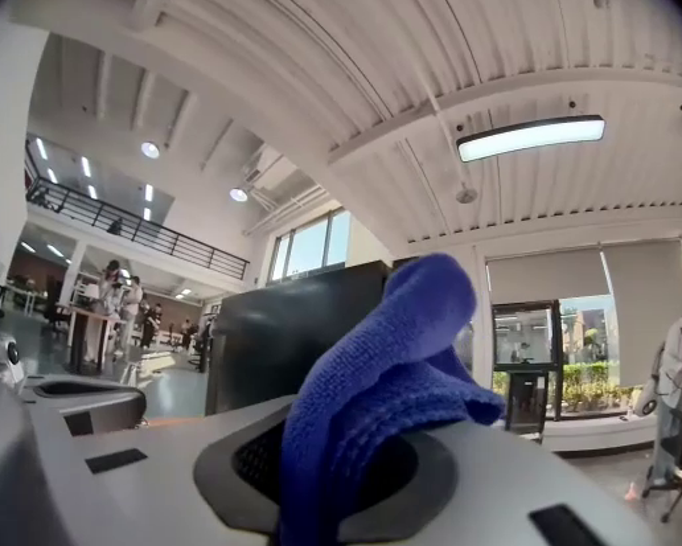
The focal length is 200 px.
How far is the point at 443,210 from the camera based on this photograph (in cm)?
242.0

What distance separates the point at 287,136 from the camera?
1.443 metres

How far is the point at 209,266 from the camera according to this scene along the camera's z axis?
5766 millimetres

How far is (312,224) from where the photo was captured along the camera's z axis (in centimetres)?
586.0

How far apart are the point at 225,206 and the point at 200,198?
85.9 centimetres

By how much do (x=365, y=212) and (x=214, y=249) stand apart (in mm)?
5699

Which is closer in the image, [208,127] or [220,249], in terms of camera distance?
[208,127]

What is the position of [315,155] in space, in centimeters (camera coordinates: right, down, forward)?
(-21.9, -105.7, 167.8)

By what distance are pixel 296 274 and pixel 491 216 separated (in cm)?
459.9

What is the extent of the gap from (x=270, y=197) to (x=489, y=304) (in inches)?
253.18

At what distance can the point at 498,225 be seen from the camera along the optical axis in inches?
95.73

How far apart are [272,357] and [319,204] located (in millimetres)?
5424

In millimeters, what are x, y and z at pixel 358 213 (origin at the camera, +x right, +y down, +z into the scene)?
(207, -685, 2283)

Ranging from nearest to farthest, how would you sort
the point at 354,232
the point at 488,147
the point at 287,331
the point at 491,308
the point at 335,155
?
the point at 287,331 < the point at 488,147 < the point at 335,155 < the point at 491,308 < the point at 354,232

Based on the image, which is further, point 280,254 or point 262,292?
point 280,254

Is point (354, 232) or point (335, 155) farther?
point (354, 232)

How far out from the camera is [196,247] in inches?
212.69

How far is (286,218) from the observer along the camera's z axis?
607.8 cm

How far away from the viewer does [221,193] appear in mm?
5841

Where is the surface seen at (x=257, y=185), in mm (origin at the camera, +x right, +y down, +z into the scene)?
(-2402, -2592, 5407)

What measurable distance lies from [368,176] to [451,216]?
1254 mm

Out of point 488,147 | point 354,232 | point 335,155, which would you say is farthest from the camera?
point 354,232

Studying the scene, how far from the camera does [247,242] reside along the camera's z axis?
6847mm
